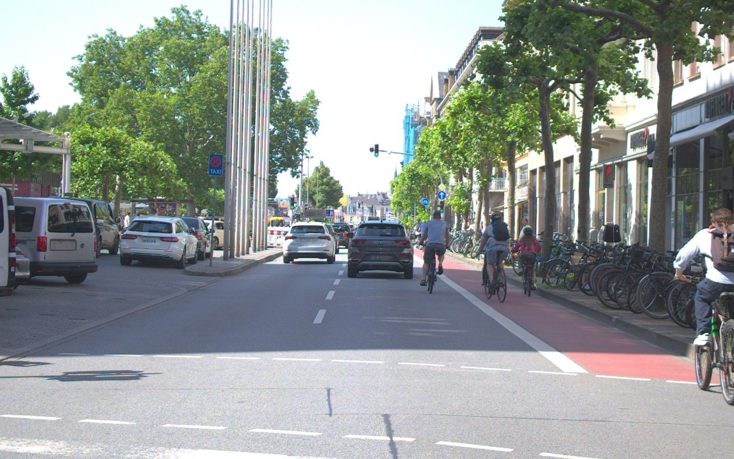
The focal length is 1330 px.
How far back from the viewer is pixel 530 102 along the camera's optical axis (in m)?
41.0

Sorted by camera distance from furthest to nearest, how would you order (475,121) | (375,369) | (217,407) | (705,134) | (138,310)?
(475,121) → (705,134) → (138,310) → (375,369) → (217,407)

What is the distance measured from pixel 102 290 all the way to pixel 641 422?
58.4ft

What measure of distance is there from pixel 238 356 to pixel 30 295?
1042 cm

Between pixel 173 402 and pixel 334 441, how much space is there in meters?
2.55

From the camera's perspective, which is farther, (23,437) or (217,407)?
(217,407)

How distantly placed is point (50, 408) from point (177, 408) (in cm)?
106

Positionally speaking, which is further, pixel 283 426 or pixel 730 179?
pixel 730 179

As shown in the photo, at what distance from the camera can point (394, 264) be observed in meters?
34.9

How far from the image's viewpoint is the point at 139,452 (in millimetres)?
8595

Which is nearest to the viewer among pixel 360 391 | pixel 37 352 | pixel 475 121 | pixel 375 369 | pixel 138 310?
pixel 360 391

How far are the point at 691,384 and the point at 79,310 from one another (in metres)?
11.7

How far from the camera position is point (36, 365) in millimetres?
14239

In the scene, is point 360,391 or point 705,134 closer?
point 360,391

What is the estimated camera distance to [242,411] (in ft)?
35.0

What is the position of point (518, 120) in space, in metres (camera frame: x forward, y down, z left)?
(44.78, -3.63, -5.11)

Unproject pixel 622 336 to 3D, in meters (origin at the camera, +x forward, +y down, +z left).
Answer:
(18.74, 1.50, -3.59)

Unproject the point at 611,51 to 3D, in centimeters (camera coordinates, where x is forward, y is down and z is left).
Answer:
(3013, -401, -555)

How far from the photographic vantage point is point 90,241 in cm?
2779

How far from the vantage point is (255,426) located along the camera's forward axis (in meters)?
9.64

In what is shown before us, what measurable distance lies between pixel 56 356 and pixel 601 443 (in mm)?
7884

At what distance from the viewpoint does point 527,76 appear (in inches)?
1451

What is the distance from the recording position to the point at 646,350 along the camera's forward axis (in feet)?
54.8
